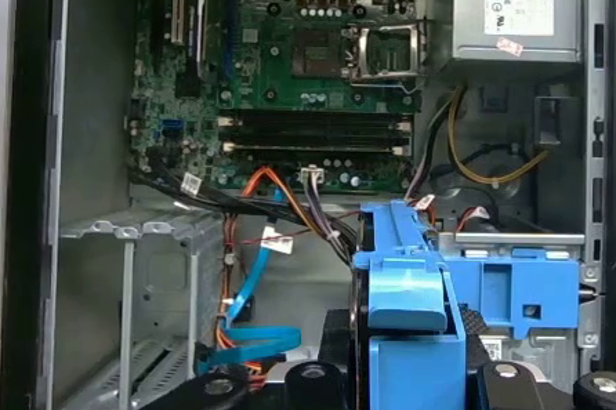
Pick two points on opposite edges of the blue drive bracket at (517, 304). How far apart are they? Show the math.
Actual size ≈ 4.9 cm
Edge pixels: (511, 253), (521, 338)
Size in the image = sqrt((521 - 511)^2 + (338 - 253)^2) = 86 px
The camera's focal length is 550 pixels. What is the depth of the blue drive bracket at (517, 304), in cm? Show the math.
Distance = focal length * actual size / size in the image = 550 * 4.9 / 86 = 31.3 cm
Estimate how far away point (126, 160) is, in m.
0.46
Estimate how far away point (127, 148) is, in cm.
46.2
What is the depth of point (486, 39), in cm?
33.4
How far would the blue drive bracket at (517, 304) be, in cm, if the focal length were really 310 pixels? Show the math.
Distance = focal length * actual size / size in the image = 310 * 4.9 / 86 = 17.7 cm
